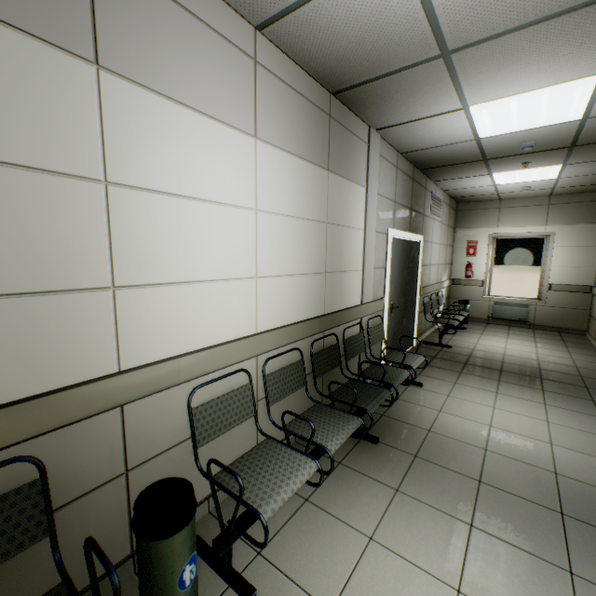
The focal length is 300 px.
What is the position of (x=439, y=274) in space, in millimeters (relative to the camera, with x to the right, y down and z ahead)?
(3486, -587, 7363)

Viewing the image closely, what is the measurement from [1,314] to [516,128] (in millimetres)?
4829

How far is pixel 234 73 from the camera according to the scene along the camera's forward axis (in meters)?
1.93

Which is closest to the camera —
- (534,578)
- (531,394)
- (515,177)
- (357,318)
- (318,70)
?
(534,578)

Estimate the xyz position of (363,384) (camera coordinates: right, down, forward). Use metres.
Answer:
(0.68, 0.90, 3.10)

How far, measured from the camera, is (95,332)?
1430mm

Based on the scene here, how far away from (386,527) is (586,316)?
811 cm

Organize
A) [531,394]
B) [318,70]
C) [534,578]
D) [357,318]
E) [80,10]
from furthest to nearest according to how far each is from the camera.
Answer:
[531,394]
[357,318]
[318,70]
[534,578]
[80,10]

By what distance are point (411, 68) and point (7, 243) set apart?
2.91 m

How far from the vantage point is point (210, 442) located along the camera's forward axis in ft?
6.77

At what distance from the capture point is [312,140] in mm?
2670

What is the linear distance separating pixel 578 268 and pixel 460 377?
5.27 metres

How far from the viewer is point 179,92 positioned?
1.65m

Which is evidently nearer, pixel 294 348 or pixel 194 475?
pixel 194 475

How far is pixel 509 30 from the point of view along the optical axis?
2010 mm

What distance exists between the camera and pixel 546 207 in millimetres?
7273

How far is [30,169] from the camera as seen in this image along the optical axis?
1189 millimetres

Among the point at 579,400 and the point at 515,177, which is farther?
the point at 515,177

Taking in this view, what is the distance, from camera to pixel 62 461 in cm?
137

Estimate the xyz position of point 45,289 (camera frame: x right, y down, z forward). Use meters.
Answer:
(-1.07, -0.04, 1.26)

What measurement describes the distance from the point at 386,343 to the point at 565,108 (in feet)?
11.1

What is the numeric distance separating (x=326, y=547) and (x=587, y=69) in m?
4.03

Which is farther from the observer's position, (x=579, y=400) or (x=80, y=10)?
(x=579, y=400)
